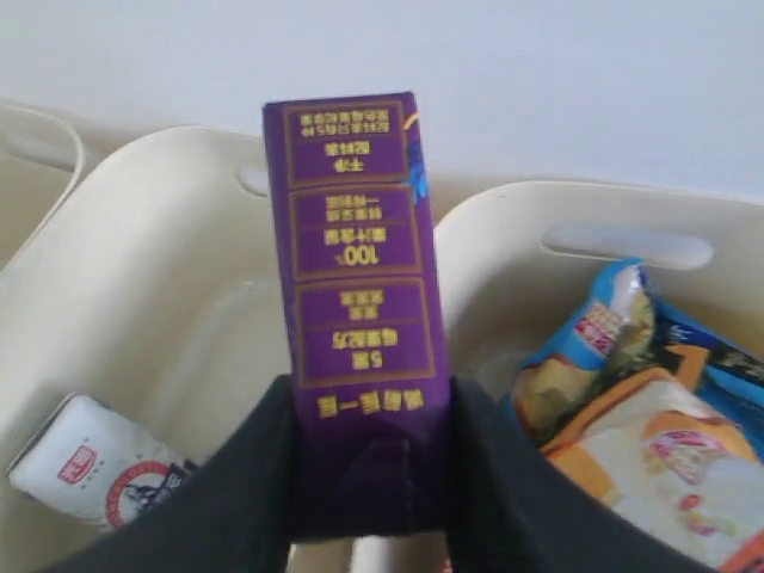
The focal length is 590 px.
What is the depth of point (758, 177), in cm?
24.0
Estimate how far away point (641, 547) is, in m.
0.063
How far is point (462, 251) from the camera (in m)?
0.281
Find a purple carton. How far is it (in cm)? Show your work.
Pixel: (346, 164)
Endpoints: (345, 98), (376, 534)
Apparent size = √((376 - 345)² + (534 - 98)²) = 437 px
True size ≈ 7.2 cm
Distance = focal length · true size / apparent size = 590 · 7.2 / 437 = 9.7 cm
